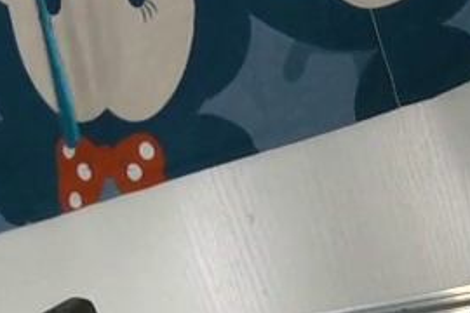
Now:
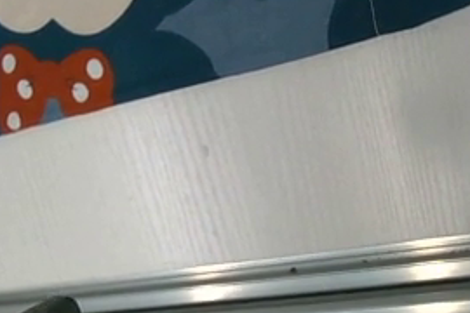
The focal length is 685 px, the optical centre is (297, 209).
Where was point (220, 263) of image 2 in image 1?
out of view
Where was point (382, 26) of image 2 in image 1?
[402, 99]
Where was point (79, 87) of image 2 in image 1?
[132, 167]
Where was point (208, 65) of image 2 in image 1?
[248, 141]
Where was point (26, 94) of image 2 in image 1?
[86, 176]
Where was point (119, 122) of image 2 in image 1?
[171, 196]
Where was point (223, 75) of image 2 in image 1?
[263, 149]
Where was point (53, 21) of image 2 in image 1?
[107, 111]
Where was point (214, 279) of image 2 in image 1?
out of view
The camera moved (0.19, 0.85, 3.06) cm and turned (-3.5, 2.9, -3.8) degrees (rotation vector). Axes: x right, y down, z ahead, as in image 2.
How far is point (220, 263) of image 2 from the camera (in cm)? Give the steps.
In image 1: out of view, so can't triangulate
Depth by eye: about 34.7 cm
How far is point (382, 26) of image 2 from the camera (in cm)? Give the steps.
In image 1: (402, 99)
Lens distortion: small
Without the rotation = (402, 99) rotated by (3.5, -2.9, 3.8) degrees = (376, 63)
Disparity in y = 63 - 26 = 37 px
Pixels from centre = 63 - 209 = -146 px
Depth = (focal length * move down - pixels from centre * move ahead) / disparity = (685 * 0.85 - (-146) * 3.06) / 37 = (582.25 - (-446.76)) / 37 = 1029.01 / 37 = 27.8 cm
